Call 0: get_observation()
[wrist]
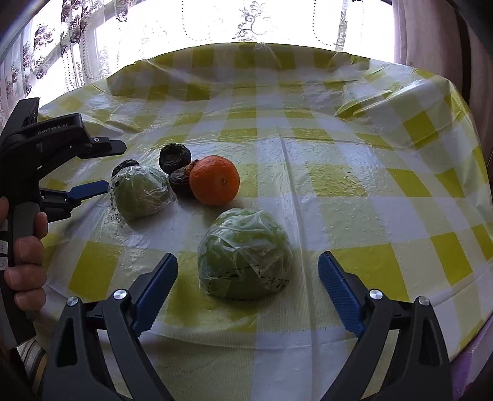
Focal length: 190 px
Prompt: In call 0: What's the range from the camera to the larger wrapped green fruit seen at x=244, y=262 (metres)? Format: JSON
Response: {"estimate_m": 0.09}

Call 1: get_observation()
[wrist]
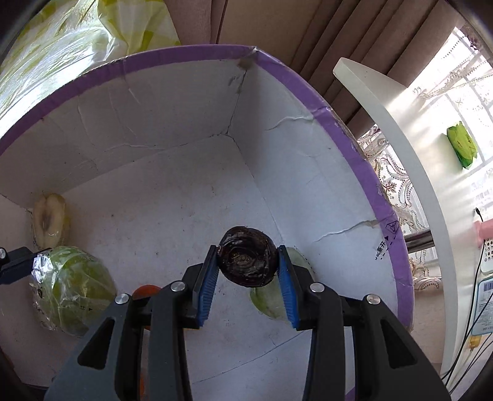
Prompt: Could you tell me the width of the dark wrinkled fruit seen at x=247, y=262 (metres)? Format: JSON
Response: {"estimate_m": 0.04}

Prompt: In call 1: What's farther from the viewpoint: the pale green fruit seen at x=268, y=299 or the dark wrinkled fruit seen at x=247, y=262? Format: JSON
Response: {"estimate": "pale green fruit"}

